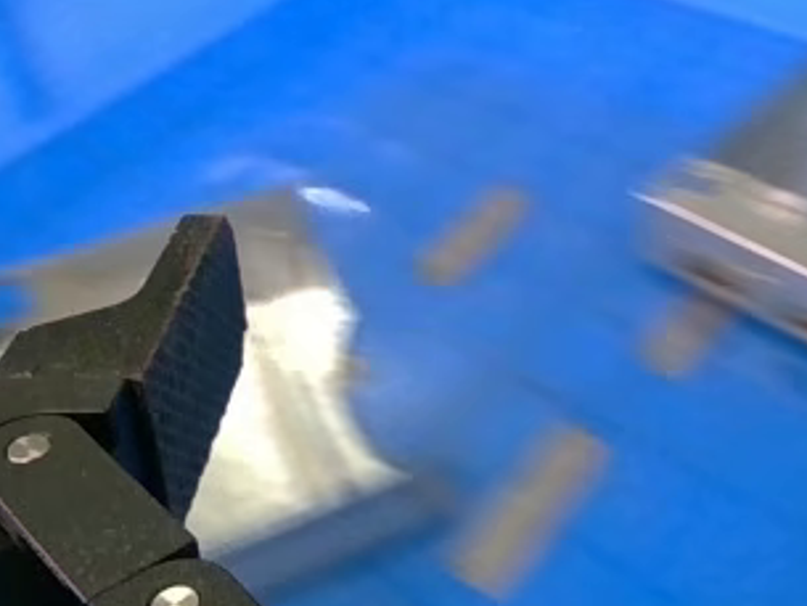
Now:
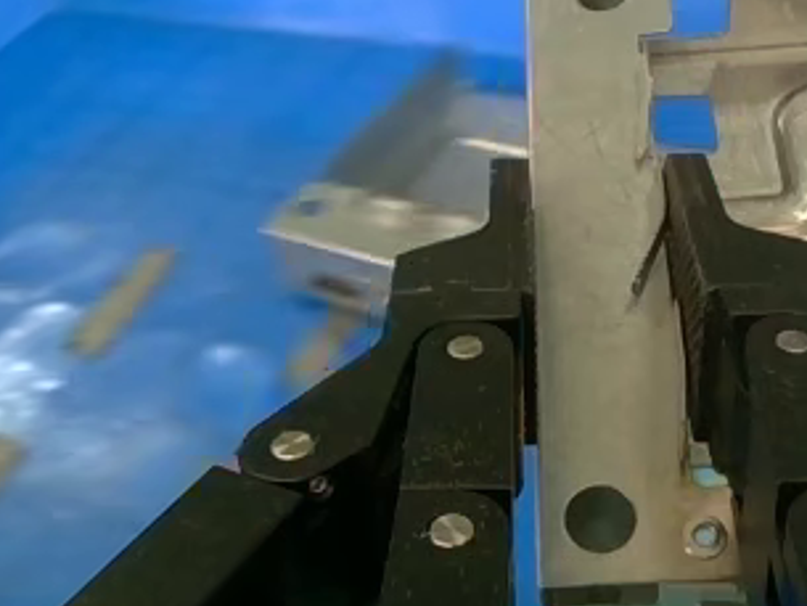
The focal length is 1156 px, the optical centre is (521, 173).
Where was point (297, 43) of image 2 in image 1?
[655, 6]
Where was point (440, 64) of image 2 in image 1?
out of view
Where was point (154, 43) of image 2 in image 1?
out of view
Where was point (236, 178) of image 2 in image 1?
[588, 134]
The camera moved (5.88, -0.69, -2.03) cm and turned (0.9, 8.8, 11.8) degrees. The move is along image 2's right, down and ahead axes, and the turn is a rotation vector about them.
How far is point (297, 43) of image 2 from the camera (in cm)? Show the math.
In image 1: (655, 6)
Lens distortion: small
With the camera's turn undone = (655, 6) rotated by (-0.9, -8.8, -11.8) degrees = (443, 19)
Parallax in x = 443 - 297 = 146 px
Pixels from centre = 443 - 521 = -78 px
Depth = (focal length * move right - pixels from centre * move ahead) / parallax = (1156 * 5.88 - (-78) * (-2.03)) / 146 = (6797.28 - 158.34) / 146 = 6638.94 / 146 = 45.5 cm
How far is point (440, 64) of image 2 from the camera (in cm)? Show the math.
In image 1: out of view, so can't triangulate
Depth by eye ≈ 41.7 cm
